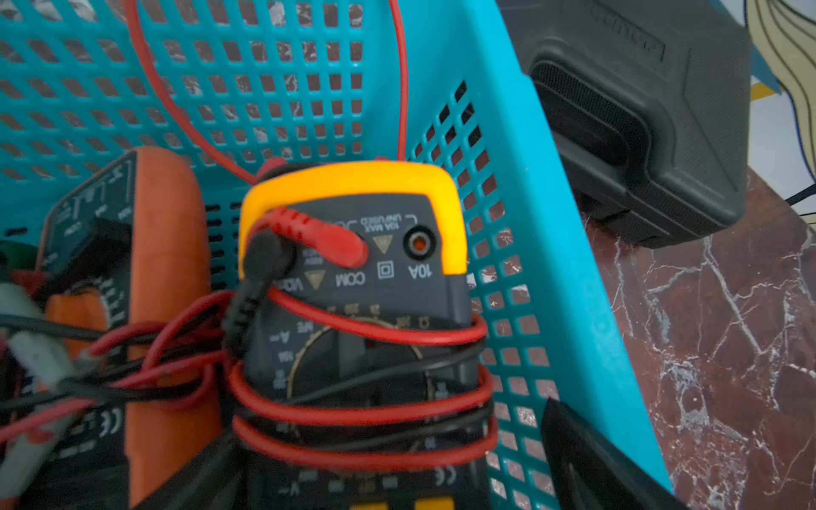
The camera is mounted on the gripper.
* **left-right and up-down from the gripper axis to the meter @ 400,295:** 0.00 meters left, 0.04 meters up
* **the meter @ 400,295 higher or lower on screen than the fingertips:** higher
